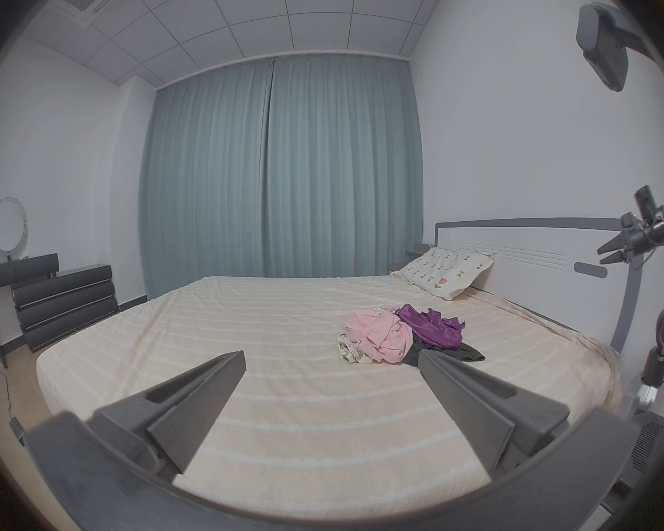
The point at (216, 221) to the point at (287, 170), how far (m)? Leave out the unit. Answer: 0.90
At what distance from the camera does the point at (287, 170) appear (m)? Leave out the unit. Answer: 1.70
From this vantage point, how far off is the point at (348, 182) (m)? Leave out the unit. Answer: 1.74
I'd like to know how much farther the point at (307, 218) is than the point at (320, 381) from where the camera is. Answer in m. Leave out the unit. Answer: 1.35
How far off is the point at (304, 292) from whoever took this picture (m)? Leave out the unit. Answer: 1.16
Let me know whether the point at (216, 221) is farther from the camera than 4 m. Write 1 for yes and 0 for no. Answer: 0
